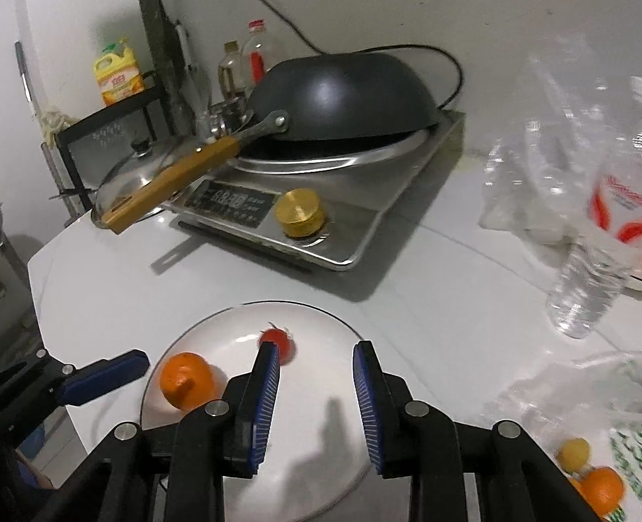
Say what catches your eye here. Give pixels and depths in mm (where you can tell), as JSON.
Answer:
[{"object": "white plate", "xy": [316, 320], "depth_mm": 237}, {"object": "induction cooker", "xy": [320, 220], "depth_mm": 245}, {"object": "water bottle", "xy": [607, 242]}, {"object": "small red tomato", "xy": [280, 338]}]

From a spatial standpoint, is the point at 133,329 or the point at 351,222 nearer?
the point at 351,222

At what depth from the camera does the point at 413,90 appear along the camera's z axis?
0.36 meters

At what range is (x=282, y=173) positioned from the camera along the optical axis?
321 millimetres

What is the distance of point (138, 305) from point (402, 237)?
31.8cm

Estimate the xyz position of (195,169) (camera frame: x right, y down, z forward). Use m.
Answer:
(-0.139, -0.103, 0.315)

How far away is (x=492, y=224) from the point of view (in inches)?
13.27

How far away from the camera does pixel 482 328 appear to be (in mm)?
239

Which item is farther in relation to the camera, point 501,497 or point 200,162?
point 200,162

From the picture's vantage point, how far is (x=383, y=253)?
329 millimetres

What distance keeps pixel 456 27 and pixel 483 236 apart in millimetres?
378

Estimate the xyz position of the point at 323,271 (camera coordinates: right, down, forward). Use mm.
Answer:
(2, 11, 318)

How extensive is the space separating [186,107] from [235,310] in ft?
2.86

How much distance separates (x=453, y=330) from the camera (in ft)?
0.80

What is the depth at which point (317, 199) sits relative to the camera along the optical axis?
0.24 meters

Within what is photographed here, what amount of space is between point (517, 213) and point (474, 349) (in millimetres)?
187

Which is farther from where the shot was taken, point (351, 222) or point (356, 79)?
point (356, 79)

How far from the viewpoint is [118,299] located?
326 millimetres
